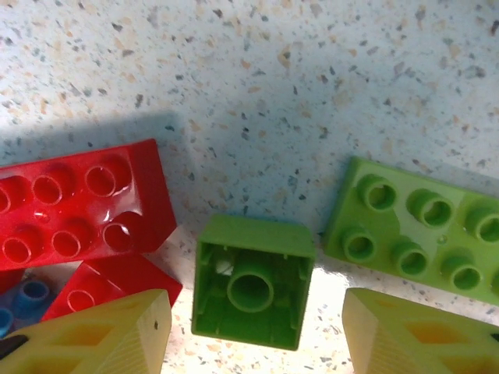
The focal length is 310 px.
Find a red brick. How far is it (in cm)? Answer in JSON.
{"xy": [78, 202], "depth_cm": 8.8}
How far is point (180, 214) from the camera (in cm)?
10.5
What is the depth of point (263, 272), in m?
0.083
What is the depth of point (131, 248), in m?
0.088
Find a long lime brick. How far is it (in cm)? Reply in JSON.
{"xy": [421, 226], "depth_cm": 8.9}
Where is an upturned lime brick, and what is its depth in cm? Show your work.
Pixel: (249, 257)
Endpoints: (241, 342), (261, 219)
Span in pixels = sqrt((261 - 241)^2 + (342 - 219)^2) = 125 px
Actual span: about 3.6 cm
Distance from the camera = focal length * actual span / span in pixels = 310 * 3.6 / 125 = 8.9 cm
